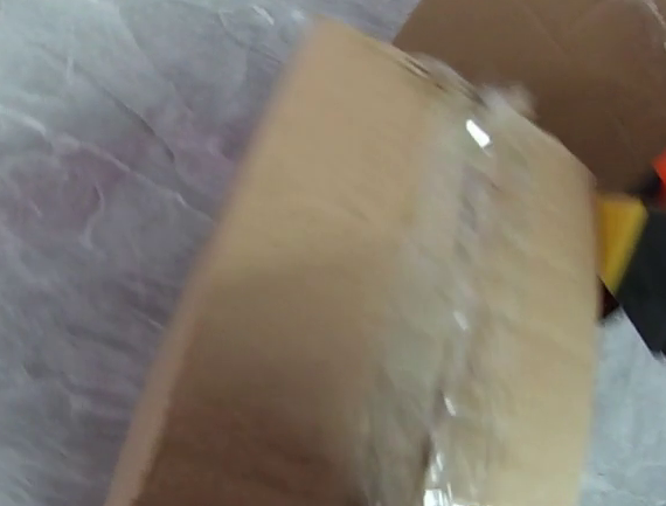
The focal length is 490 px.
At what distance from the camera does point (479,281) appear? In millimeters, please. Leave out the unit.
133
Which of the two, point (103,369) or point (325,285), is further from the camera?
point (103,369)
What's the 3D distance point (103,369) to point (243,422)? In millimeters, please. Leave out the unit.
169
